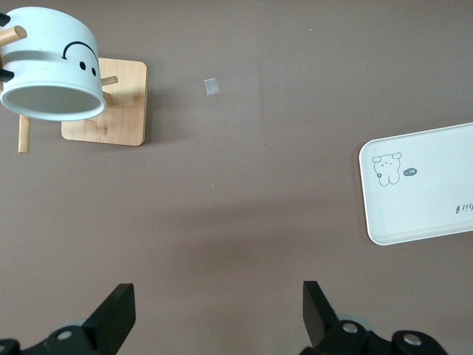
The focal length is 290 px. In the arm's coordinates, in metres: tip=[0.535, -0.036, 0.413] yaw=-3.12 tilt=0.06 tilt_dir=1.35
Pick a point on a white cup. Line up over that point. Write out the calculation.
White cup: pixel (55, 85)
Where the gripper would land: (236, 180)
Offset right in the image: about -0.164 m
Offset up in the image: about 0.139 m
Image right, in the arm's axes = (cos(yaw), sin(yaw)) = (cos(-3.12), sin(-3.12)) = (-1.000, -0.022)
Image up, in the arm's axes = (-sin(yaw), cos(yaw)) = (0.022, -1.000)
Move = offset right * image right + offset up * image up = -0.164 * (-1.000, -0.022) + 0.139 * (0.022, -1.000) = (0.167, -0.135) m
Goal = tip + move = (0.535, -0.036) + (0.167, -0.135) = (0.702, -0.171) m
Distance to move = sqrt(0.167^2 + (-0.135)^2) = 0.215 m
Already lined up (within 0.02 m)? 0.215 >= 0.02, so no
